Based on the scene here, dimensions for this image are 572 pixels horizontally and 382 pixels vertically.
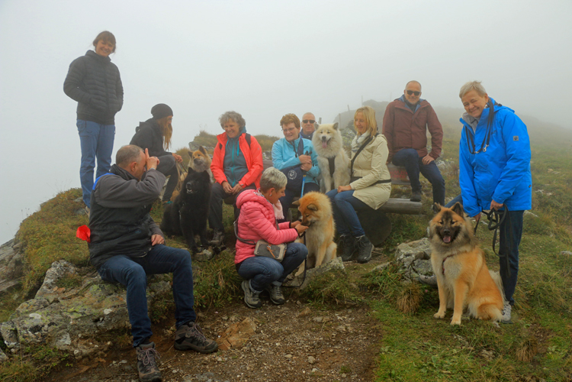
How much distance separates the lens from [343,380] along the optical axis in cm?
271

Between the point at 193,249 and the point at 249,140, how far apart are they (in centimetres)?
217

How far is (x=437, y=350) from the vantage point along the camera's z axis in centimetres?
297

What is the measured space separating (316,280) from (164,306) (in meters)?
1.98

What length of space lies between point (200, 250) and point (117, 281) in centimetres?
175

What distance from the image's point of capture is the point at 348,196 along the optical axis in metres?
5.50

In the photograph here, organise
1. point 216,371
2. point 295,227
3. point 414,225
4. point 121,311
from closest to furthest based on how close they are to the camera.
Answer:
point 216,371, point 121,311, point 295,227, point 414,225

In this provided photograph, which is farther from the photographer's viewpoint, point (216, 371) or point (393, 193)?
point (393, 193)

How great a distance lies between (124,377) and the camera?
2789 millimetres

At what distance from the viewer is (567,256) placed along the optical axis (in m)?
4.92

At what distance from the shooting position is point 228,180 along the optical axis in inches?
226

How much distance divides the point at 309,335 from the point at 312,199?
6.28ft

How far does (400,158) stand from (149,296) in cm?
509

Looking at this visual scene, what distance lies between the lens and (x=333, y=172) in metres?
6.20

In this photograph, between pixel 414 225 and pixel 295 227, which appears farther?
pixel 414 225

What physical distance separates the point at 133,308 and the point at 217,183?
9.90 ft

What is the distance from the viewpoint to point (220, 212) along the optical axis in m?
5.56

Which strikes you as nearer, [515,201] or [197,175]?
[515,201]

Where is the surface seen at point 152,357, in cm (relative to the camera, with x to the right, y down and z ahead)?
(-119, 148, 277)

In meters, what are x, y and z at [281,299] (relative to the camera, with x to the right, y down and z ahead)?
(-0.07, 1.47, 4.18)

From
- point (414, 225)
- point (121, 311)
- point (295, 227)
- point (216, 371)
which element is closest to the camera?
point (216, 371)

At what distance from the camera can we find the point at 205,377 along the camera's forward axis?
275 centimetres

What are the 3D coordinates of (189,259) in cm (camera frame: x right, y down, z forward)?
(-106, 75, 340)
